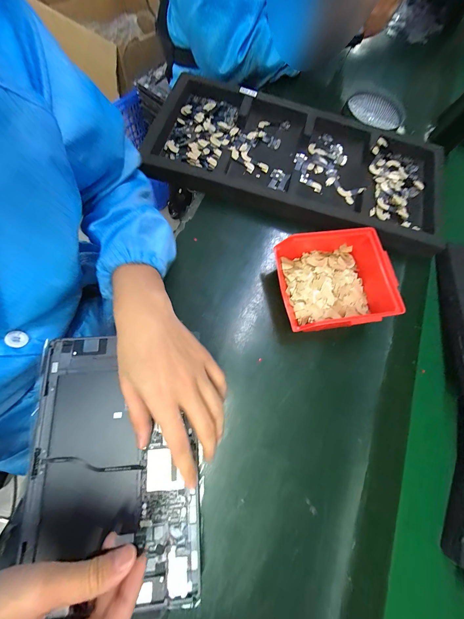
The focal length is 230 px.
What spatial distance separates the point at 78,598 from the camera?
0.163 m

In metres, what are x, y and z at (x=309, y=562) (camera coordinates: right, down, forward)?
(0.085, 0.275, 0.254)

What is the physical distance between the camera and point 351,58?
1.767ft

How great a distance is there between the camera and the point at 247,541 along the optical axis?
9.93 inches

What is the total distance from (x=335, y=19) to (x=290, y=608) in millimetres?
899

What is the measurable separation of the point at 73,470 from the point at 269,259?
349 millimetres

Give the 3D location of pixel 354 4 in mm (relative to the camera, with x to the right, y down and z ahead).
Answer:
(198, -491, 375)

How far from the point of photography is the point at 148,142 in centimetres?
40.2

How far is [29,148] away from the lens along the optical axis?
174 mm

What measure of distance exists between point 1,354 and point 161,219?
0.225 m

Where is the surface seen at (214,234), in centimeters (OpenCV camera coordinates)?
(-2.7, -11.7, 36.4)

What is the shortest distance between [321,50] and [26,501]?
97.0 centimetres

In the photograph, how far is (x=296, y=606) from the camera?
243mm

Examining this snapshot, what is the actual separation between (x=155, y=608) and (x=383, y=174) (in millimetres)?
631

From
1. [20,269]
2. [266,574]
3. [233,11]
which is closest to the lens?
[20,269]

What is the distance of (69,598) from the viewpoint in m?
0.162

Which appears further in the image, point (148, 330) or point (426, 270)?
point (426, 270)

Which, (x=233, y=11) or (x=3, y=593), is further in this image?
(x=233, y=11)

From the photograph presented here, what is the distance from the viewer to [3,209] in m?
0.193

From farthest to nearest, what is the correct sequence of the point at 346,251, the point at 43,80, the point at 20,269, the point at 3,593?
the point at 346,251
the point at 20,269
the point at 43,80
the point at 3,593

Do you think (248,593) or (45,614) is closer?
(45,614)

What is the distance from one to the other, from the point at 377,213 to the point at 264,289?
23.0 centimetres

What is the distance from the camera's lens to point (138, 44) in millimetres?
980
